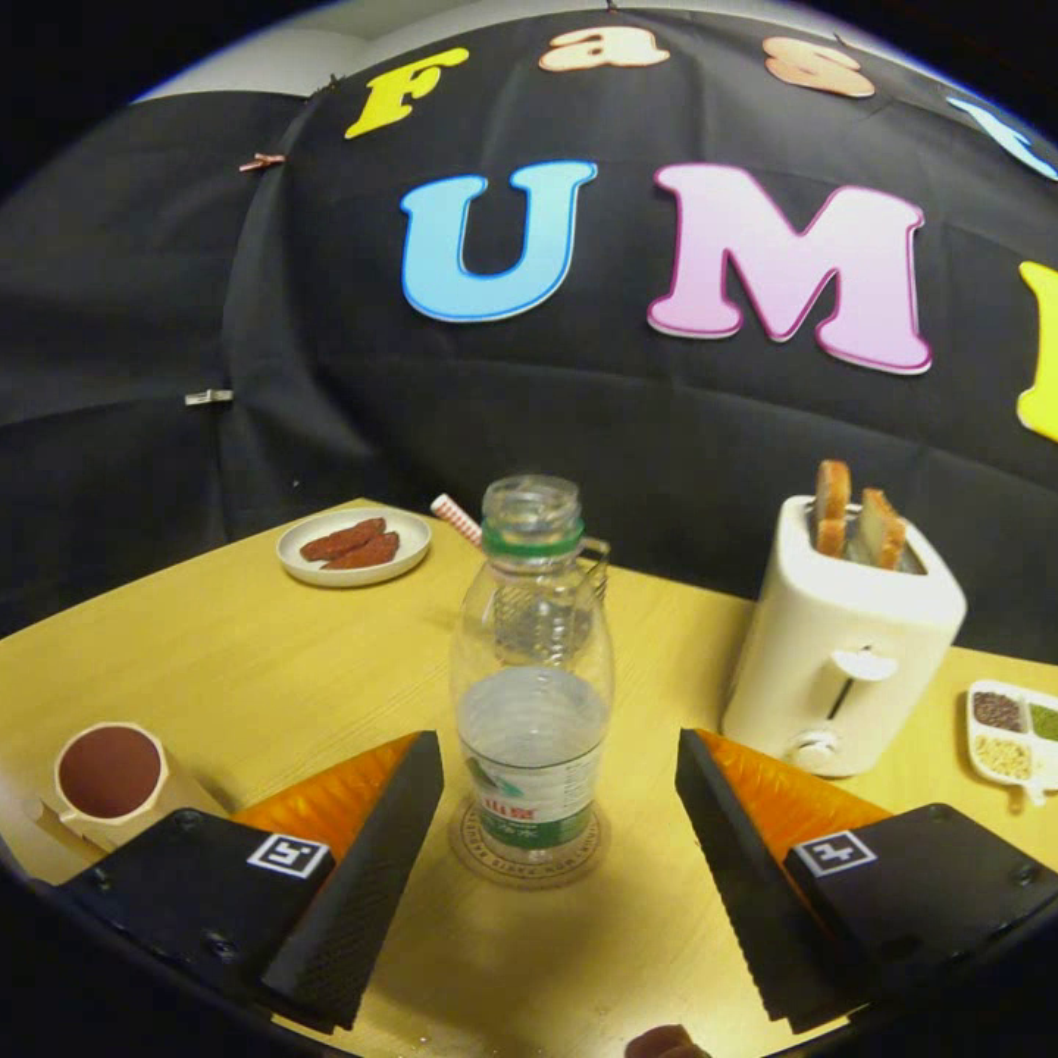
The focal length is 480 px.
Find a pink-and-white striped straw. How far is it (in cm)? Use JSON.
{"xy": [444, 504], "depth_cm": 32.0}
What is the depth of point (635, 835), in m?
0.234
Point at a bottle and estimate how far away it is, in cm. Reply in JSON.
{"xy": [529, 656], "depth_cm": 14.0}
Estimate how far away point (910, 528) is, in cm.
32.1
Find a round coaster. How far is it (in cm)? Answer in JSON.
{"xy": [523, 876], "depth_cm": 20.0}
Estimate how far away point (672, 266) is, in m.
0.476
